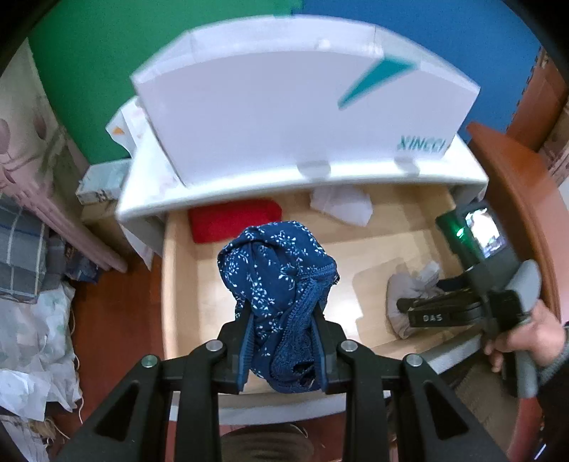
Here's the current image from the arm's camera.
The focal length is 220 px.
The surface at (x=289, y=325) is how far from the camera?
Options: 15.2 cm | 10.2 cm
10.2 cm
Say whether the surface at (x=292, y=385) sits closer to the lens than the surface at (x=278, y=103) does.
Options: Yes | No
Yes
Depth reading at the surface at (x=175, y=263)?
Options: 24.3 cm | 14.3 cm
24.3 cm
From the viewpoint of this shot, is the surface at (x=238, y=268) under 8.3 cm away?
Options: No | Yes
No
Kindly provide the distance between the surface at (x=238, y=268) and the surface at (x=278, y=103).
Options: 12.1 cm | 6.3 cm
12.1 cm
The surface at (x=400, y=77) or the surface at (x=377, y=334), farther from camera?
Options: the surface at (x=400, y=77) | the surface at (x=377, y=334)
the surface at (x=377, y=334)
